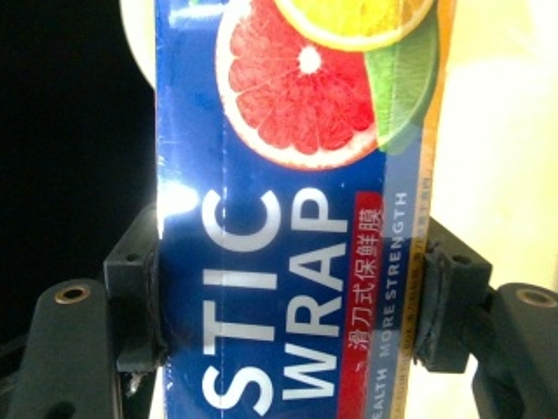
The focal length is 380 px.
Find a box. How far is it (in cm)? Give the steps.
Position in the image: (299, 98)
Endpoints: (157, 209), (428, 209)
Size in pixels = 428 − 157 = 271 px
Real size ≈ 5.4 cm
Depth = focal length × real size ÷ size in pixels = 380 × 5.4 ÷ 271 = 7.6 cm
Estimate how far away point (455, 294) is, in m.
0.073
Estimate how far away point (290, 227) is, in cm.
7.4
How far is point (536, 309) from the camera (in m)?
0.066
